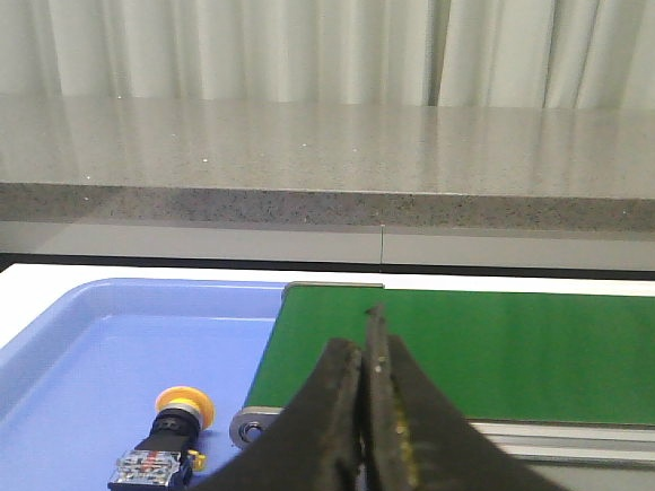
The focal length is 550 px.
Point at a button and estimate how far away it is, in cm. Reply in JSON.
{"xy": [163, 447], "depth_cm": 32.5}
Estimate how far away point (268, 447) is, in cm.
7.2
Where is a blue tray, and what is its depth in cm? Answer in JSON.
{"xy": [68, 336], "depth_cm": 46.8}
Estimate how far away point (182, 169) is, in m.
0.643
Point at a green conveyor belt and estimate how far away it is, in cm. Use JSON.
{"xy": [508, 349], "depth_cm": 36.3}
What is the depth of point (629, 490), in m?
0.322
